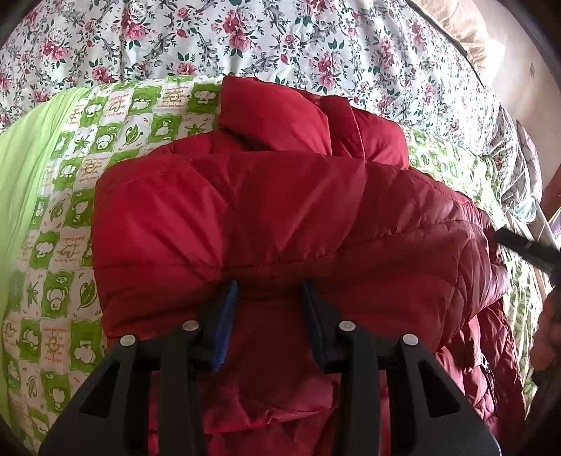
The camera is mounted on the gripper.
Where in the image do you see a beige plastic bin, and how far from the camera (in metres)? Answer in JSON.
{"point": null, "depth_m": null}

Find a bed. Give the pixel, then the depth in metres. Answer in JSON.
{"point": [316, 45], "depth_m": 0.21}

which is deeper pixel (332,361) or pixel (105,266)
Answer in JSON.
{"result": "pixel (105,266)"}

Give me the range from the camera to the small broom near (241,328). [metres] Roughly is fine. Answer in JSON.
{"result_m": null}

